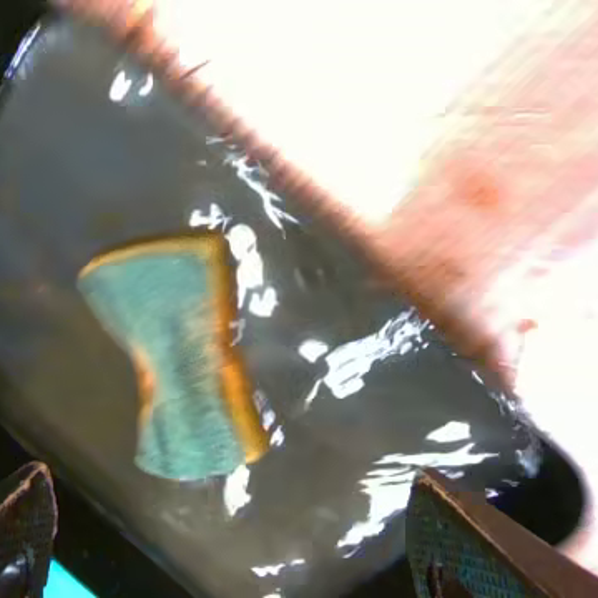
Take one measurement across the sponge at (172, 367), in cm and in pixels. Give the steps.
Physical span ≈ 9.8 cm
Edges: (148, 242), (195, 478)
Span in the image = √((195 - 148)² + (478 - 242)²) = 241 px
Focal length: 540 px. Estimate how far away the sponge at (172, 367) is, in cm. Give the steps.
Depth = focal length × physical span / span in the image = 540 × 9.8 / 241 = 22.0 cm
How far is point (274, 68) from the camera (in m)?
0.195
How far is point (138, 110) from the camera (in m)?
0.208
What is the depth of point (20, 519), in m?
0.082
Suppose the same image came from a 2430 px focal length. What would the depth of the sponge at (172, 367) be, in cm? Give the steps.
Depth = focal length × physical span / span in the image = 2430 × 9.8 / 241 = 98.8 cm
